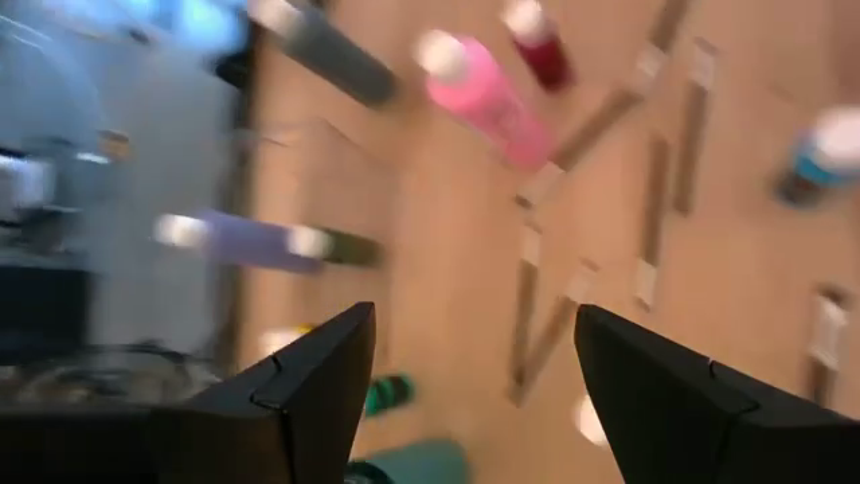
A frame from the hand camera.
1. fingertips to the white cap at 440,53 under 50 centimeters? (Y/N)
Y
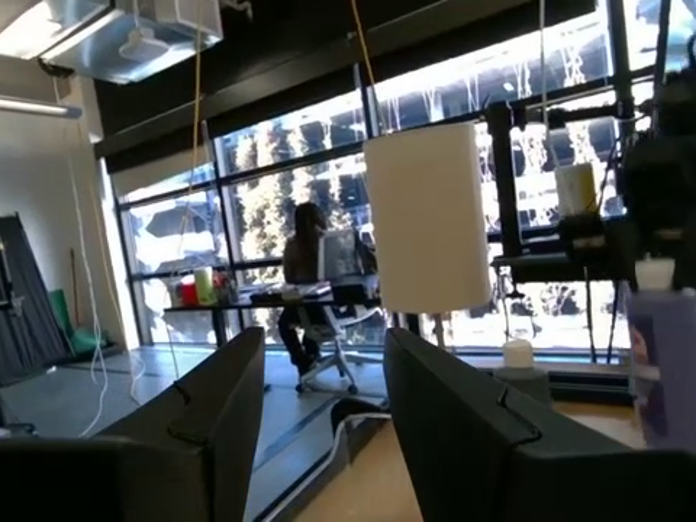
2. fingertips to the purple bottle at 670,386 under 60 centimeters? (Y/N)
Y
